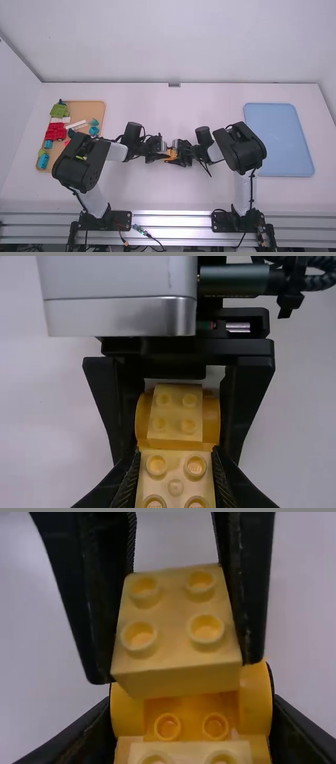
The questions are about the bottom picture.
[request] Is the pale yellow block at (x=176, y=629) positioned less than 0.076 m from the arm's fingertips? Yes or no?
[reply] yes
